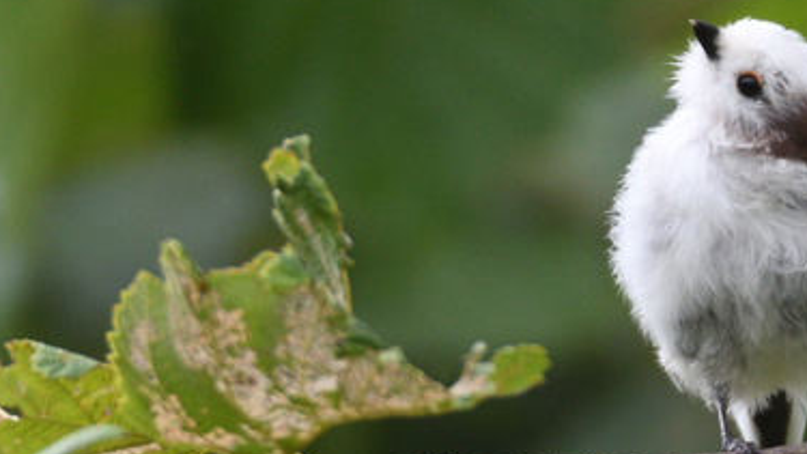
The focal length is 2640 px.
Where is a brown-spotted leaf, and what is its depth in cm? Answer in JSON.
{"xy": [276, 343], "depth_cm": 50.4}
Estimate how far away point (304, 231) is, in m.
0.515
